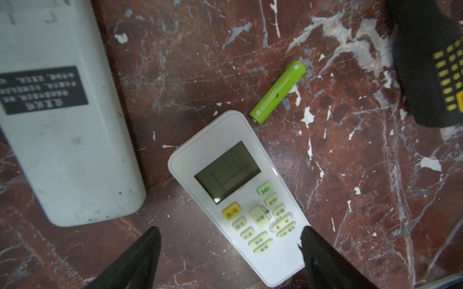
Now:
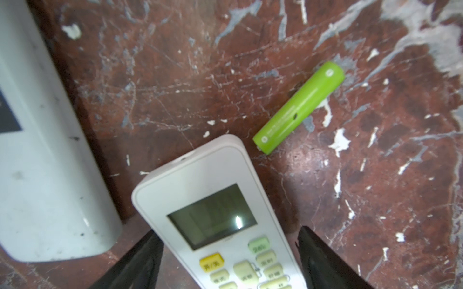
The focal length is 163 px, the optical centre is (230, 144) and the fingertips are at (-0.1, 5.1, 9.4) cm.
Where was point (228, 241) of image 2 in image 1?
[241, 190]
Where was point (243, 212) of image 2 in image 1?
[249, 164]
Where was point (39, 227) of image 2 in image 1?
[84, 188]
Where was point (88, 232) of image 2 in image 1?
[125, 190]
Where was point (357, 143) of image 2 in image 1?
[319, 117]
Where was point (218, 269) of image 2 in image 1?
[238, 216]
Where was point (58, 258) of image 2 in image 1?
[95, 218]
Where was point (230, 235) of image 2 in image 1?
[242, 185]
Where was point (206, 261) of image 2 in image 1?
[227, 210]
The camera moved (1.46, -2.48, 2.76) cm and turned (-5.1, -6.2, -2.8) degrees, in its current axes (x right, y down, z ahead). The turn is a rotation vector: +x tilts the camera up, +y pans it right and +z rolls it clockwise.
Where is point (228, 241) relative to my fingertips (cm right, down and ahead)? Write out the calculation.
Same point in image 1: (241, 190)
Lens distortion: small
Without the rotation = (241, 190) rotated by (5.1, 6.2, 2.8) degrees = (257, 176)
Parallax in y = 176 - 241 = -65 px
Pixels from centre = 176 - 144 = 32 px
Depth = (focal length * move down - pixels from centre * move ahead) / parallax = (163 * (-2.48) - 32 * 2.76) / (-65) = (-404.24 - 88.32) / (-65) = -492.56 / (-65) = 7.6 cm
Right of the camera: about -0.1 cm
Down from the camera: about 4.3 cm
From the fingertips = (right, down, depth) - fingertips = (-0.1, 4.3, 7.6) - (-0.1, 5.1, 9.4) = (0.0, -0.8, -1.8) cm
Is that point where the fingertips would close? maybe
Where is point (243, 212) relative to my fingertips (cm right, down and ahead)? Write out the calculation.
Same point in image 1: (249, 164)
Lens distortion: small
Without the rotation = (249, 164) rotated by (5.1, 6.2, 2.8) degrees = (266, 151)
Parallax in y = 151 - 212 = -61 px
Pixels from centre = 151 - 144 = 7 px
Depth = (focal length * move down - pixels from centre * move ahead) / parallax = (163 * (-2.48) - 7 * 2.76) / (-61) = (-404.24 - 19.32) / (-61) = -423.56 / (-61) = 6.9 cm
Right of the camera: about 0.6 cm
Down from the camera: about 2.7 cm
From the fingertips = (right, down, depth) - fingertips = (0.6, 2.7, 6.9) - (-0.1, 5.1, 9.4) = (0.7, -2.4, -2.5) cm
Is that point where the fingertips would close? no
